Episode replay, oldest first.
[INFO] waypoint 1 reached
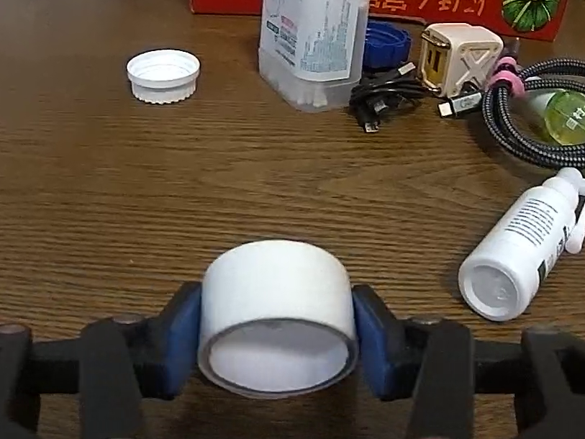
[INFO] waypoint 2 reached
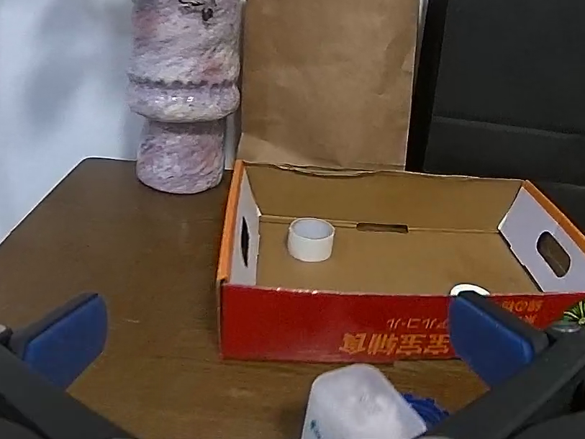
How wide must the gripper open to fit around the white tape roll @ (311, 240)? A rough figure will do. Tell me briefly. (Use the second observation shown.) It's about 4 cm across.
